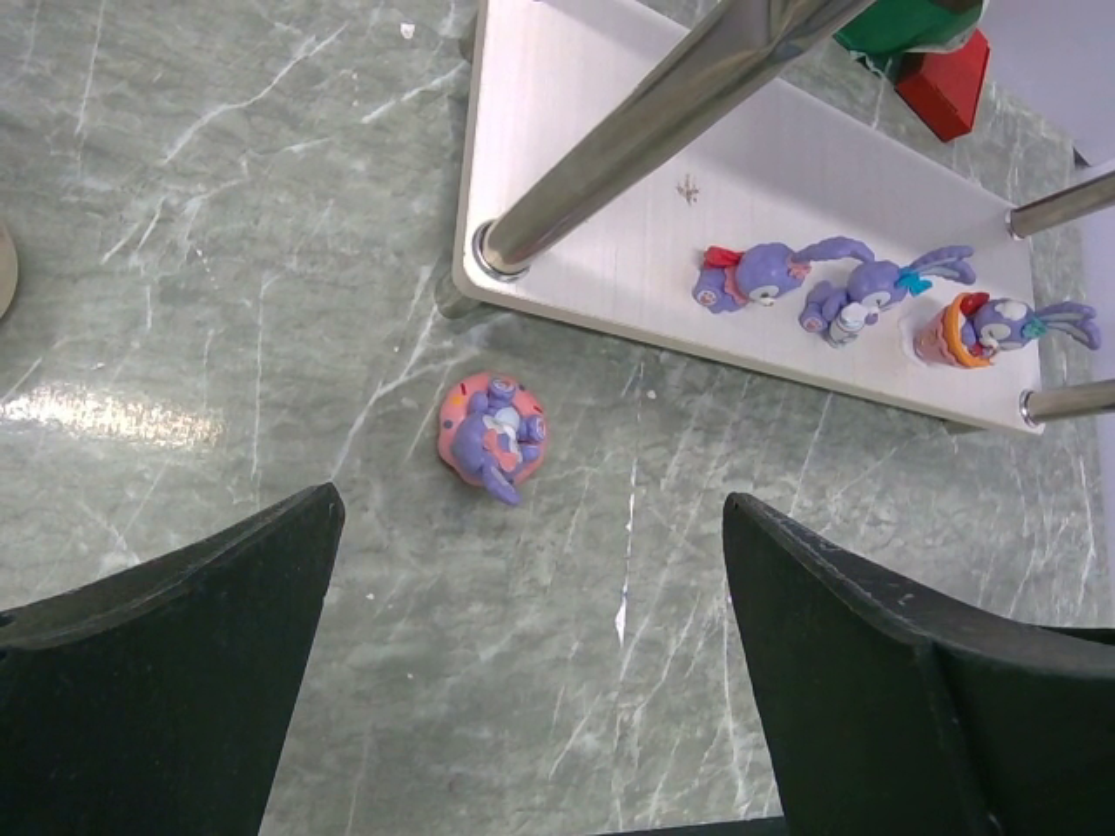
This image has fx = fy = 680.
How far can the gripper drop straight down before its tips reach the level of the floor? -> The fingertips are 8.2 inches off the floor.
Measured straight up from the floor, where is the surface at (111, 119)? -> Measured up from the floor, the surface at (111, 119) is at 0.0 inches.
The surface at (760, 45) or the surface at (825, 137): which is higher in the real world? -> Of the surface at (760, 45) and the surface at (825, 137), the surface at (760, 45) is higher.
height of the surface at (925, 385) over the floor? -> Relative to the floor, the height of the surface at (925, 385) is 2.6 inches.
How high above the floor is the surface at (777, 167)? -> Measured up from the floor, the surface at (777, 167) is at 2.6 inches.
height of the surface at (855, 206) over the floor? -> The surface at (855, 206) is 2.6 inches above the floor.
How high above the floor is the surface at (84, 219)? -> The surface at (84, 219) is 0.0 inches above the floor.
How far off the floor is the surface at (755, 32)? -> The surface at (755, 32) is 9.1 inches above the floor.
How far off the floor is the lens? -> The camera is 13.5 inches above the floor.
